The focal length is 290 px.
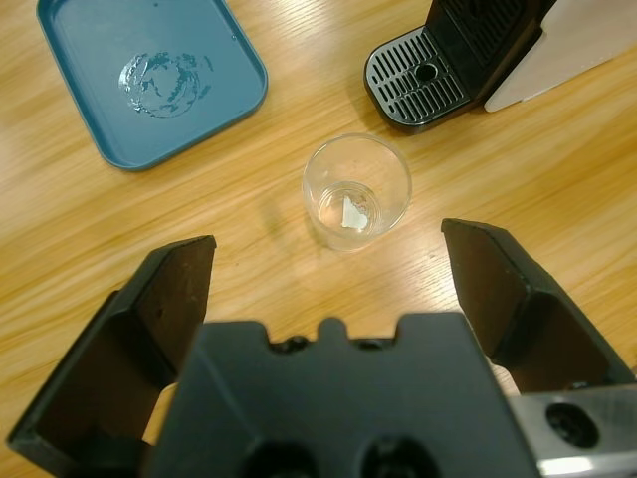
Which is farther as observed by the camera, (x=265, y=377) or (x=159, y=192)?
(x=159, y=192)

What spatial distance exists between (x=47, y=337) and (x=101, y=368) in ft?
0.908

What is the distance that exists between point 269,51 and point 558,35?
0.239 metres

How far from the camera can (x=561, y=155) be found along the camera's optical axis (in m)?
0.282

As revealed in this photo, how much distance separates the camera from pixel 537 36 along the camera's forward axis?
0.629ft

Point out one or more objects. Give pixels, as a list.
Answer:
- cup [356,192]

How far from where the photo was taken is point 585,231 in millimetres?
275

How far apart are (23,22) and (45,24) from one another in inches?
1.55

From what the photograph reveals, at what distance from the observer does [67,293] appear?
0.262m

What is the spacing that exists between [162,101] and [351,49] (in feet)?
0.624

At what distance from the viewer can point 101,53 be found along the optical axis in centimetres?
28.5

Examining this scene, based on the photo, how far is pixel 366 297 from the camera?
0.267 metres

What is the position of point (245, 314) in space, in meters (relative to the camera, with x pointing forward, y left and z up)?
(0.264, 0.071, -0.050)

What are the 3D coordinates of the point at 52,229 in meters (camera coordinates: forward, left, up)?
(0.268, 0.251, 0.026)

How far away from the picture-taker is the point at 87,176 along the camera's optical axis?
0.273 metres

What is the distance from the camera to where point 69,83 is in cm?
27.3

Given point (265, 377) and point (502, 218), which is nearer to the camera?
point (265, 377)

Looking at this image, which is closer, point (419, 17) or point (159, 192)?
point (159, 192)
